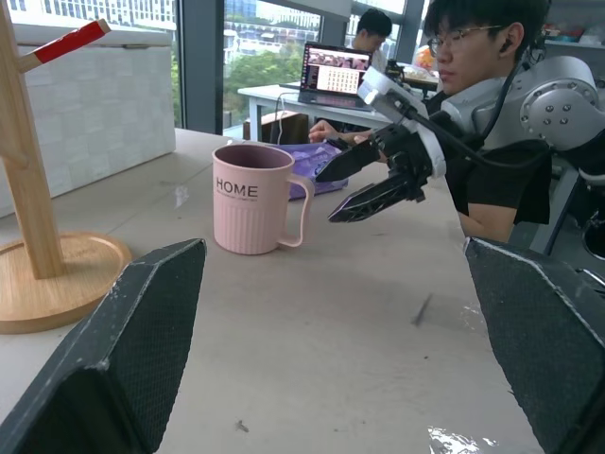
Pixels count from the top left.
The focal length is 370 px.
Q: Along the viewing direction, how far away is the surface at (489,61)?
A: 74.8 centimetres or so.
Q: Roughly how much farther back than the surface at (25,354) is the surface at (112,172)?
A: Roughly 29.5 centimetres farther from the camera.
Q: Tell me how far it is between the surface at (25,354) and the surface at (112,172).
A: Around 35.2 centimetres.
Q: I need to know: is the surface at (263,374) nearer the camera than the surface at (246,198) is?
A: yes
Q: Could you check if the surface at (143,266) is closer to the camera than 20 centimetres?
A: yes
